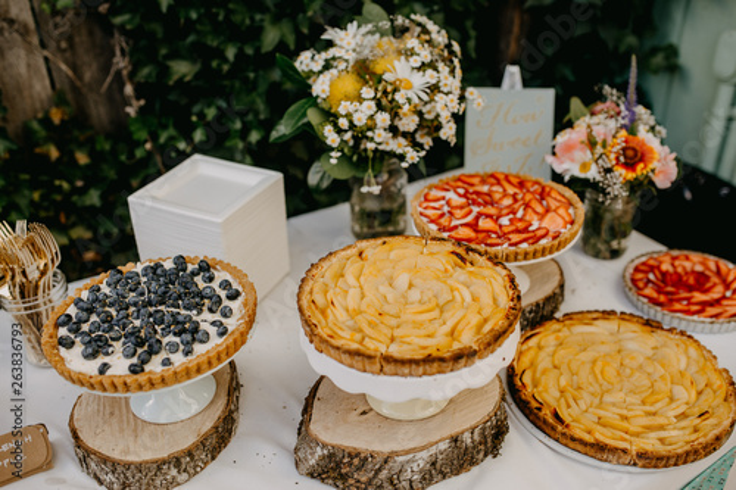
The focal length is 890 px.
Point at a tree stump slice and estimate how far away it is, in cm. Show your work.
Pixel: (393, 442)
Edges: (295, 448), (507, 431)
Size in pixels = √((507 - 295)² + (448 - 431)²) = 213 px
Real size ≈ 28.2 cm
Distance = focal length · real size / size in pixels = 890 · 28.2 / 213 = 117.8 cm
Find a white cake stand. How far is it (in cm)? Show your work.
Pixel: (411, 387)
Edges: (320, 373), (511, 358)
Size in pixels = √((511 - 320)² + (373 - 358)²) = 192 px
Real size ≈ 23.6 cm
Distance = focal length · real size / size in pixels = 890 · 23.6 / 192 = 109.4 cm
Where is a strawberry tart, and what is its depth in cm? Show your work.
Pixel: (499, 214)
Edges: (411, 206), (582, 222)
Size in pixels = √((582 - 411)² + (222 - 206)²) = 172 px
Real size ≈ 27.6 cm
Distance = focal length · real size / size in pixels = 890 · 27.6 / 172 = 142.8 cm
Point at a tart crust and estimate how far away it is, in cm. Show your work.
Pixel: (392, 359)
Edges: (301, 315), (518, 315)
Size in pixels = 518 - 301 = 217 px
Real size ≈ 26.5 cm
Distance = focal length · real size / size in pixels = 890 · 26.5 / 217 = 108.7 cm
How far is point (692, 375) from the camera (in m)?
1.29
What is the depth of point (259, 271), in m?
1.50
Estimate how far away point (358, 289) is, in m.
1.19
